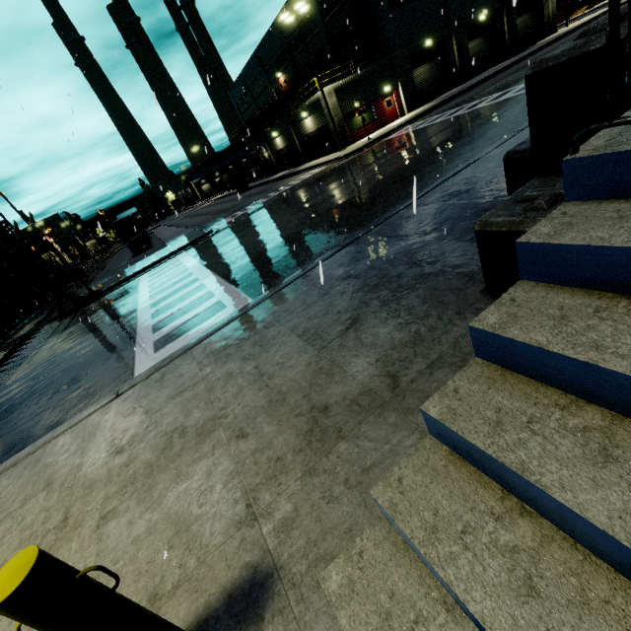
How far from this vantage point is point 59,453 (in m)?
4.52

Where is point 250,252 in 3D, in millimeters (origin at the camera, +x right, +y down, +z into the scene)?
(-2279, -2209, 11133)

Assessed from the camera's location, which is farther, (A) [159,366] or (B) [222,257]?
(B) [222,257]

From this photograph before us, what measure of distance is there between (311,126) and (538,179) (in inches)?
1281

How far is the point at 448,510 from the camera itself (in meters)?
1.56

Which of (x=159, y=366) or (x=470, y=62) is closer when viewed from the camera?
(x=159, y=366)

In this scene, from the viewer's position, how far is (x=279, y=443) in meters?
2.91

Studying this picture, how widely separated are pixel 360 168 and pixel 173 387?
15.6m

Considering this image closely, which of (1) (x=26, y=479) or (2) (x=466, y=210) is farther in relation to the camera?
(2) (x=466, y=210)

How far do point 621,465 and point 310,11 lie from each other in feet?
149

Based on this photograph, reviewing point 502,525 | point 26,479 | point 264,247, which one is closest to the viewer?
point 502,525

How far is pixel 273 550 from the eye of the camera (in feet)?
7.02

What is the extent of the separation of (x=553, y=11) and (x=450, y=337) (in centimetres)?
5455

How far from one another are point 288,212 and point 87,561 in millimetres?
13933

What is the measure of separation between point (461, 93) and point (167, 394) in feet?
107

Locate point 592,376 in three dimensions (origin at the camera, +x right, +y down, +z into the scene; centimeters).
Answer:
(120, 26, 137)

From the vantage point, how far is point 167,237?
32031 mm

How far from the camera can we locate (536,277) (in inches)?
73.9

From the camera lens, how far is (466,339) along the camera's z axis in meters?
2.98

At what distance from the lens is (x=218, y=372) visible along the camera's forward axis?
4.49 m

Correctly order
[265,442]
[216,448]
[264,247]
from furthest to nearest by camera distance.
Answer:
[264,247] → [216,448] → [265,442]

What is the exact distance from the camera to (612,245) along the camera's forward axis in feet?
4.83

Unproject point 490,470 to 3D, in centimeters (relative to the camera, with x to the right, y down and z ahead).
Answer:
(86, 76, 154)
